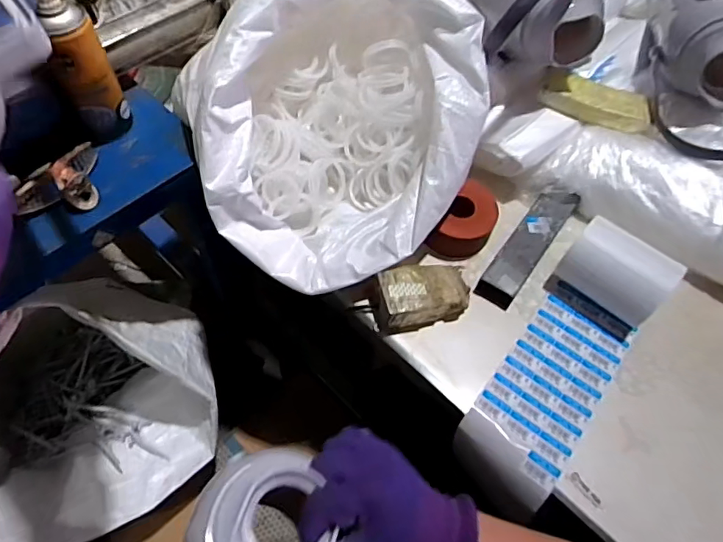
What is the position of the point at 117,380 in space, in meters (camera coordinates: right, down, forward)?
(-0.460, 0.206, 0.933)

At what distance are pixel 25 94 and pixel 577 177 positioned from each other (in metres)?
0.690

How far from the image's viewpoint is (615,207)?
66.8 centimetres

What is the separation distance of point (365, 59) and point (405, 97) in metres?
0.076

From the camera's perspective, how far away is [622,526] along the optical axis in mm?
512

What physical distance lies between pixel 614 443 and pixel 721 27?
522 mm

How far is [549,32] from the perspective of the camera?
621 mm

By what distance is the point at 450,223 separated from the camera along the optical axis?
0.622 m

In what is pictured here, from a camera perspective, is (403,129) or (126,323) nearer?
(403,129)

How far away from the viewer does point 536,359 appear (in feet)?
1.951

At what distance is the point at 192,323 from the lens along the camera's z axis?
0.890 metres

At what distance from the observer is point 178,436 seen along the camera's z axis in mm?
851

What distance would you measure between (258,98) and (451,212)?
286mm

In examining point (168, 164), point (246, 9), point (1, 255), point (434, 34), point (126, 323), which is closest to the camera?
point (1, 255)

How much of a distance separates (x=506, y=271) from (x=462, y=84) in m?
0.228

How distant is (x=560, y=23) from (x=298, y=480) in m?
0.591

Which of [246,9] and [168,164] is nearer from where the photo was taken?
[246,9]

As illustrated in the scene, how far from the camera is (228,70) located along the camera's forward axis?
1.718ft

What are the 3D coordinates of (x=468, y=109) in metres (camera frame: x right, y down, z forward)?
(0.124, -0.187, 0.577)

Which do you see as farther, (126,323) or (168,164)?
(126,323)

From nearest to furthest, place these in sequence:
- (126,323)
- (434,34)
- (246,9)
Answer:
(246,9) < (434,34) < (126,323)

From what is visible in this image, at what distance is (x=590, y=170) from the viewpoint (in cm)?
67.2

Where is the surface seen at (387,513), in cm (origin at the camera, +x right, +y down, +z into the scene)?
(1.8, 17.3, 36.2)
